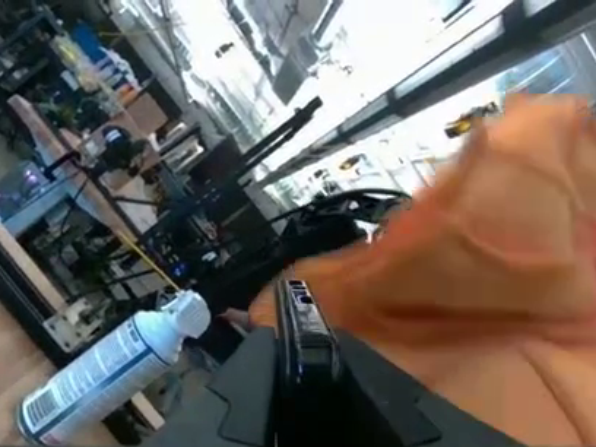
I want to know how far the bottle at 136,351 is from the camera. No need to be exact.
0.47 m
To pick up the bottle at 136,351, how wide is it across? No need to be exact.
0.06 m
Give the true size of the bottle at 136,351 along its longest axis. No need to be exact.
0.22 m
